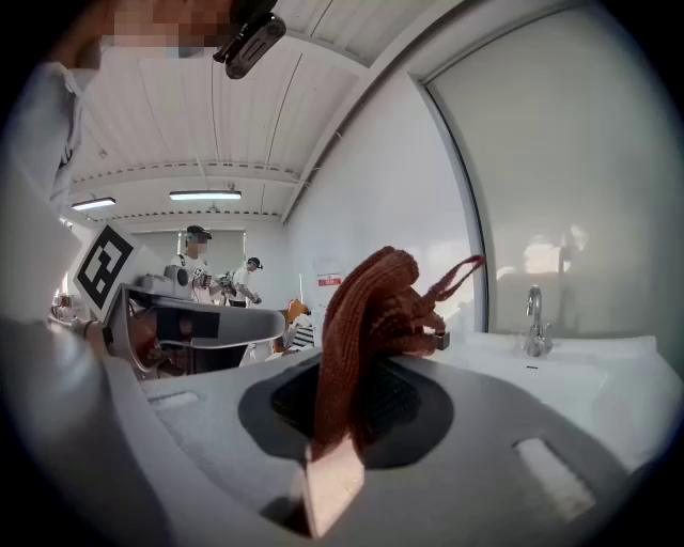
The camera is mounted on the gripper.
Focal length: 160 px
Tell me the distance from the viewpoint to the surface at 227,220.
Answer:
3.29 m
distance from camera to the surface at 246,139?
Answer:
1.54 m
Need the farther of the surface at 336,258 and the surface at 423,229 from the camera.
Answer:
the surface at 336,258
Which object, the surface at 290,284 or the surface at 463,188, has more distance to the camera?
Answer:
the surface at 290,284
Based on this photo, what's the distance between the surface at 449,263 and the surface at 227,220?
Answer:
4.38 m
Tell me the distance from the viewpoint to the surface at 449,263.
Answer:
0.72 m
I'd like to know the distance between the surface at 336,258 and the surface at 463,188.
Answer:
1.14 m
